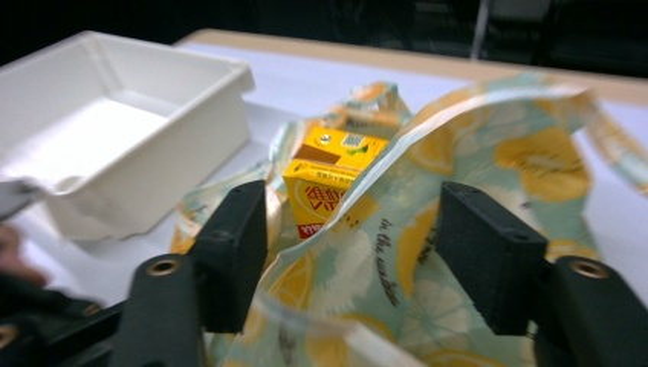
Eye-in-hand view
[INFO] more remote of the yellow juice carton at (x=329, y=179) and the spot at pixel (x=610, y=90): The spot at pixel (x=610, y=90).
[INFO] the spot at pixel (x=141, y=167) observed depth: 25.3cm.
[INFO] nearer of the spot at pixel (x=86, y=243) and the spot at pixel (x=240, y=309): The spot at pixel (x=240, y=309).
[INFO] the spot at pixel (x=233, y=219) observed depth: 8.0cm.
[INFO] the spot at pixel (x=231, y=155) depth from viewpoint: 34.4cm.
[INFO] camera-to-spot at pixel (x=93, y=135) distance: 41.3cm.
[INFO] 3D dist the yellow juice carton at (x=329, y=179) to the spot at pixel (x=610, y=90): 37.6cm.
